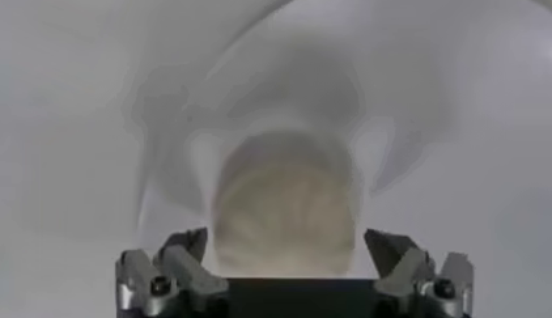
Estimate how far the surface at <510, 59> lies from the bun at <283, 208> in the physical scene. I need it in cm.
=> 16.6 cm
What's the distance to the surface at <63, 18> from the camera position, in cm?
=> 24.1 cm
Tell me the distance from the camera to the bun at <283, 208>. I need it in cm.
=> 24.0 cm
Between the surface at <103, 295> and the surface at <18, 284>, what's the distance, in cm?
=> 4.8 cm
